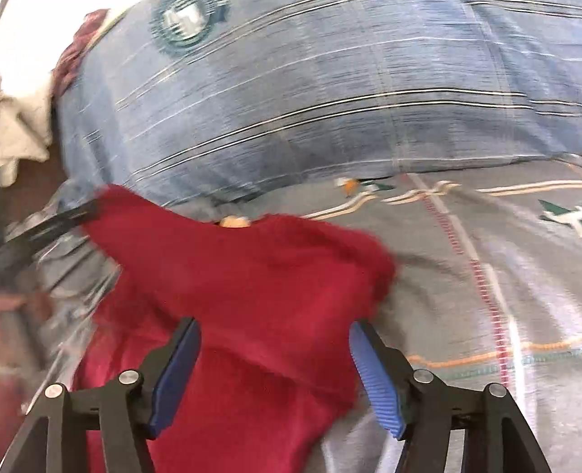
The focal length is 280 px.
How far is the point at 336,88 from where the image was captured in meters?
0.32

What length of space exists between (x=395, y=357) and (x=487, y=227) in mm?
185

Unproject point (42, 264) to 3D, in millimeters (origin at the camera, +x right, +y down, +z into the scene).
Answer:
(-535, 54, 420)

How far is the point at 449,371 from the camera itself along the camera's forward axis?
138mm

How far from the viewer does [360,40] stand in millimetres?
278

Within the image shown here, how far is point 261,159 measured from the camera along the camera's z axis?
15.71 inches

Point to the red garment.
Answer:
[248,281]

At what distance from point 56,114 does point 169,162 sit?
48.0 centimetres

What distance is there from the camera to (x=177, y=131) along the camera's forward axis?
0.42 metres

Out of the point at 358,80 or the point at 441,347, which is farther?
the point at 358,80

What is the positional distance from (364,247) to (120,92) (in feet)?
1.75

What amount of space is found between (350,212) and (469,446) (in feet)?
0.84

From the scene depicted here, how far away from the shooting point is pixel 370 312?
18.5 cm

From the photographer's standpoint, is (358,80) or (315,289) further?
(358,80)

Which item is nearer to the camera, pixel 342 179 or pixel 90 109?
pixel 342 179

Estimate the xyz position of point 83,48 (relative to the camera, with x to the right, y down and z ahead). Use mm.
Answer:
(-493, -472, 415)

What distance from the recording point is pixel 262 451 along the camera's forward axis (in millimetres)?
137

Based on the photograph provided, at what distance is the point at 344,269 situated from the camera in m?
0.20
